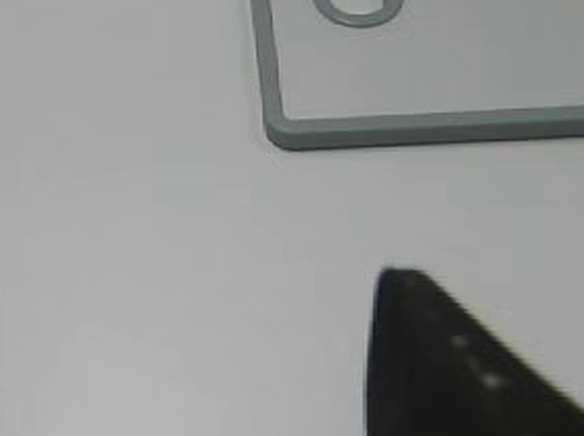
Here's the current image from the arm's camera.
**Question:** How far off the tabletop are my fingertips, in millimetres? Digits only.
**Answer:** 230

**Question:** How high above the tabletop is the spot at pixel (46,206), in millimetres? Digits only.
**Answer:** 0

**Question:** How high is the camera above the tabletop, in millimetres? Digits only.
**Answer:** 343

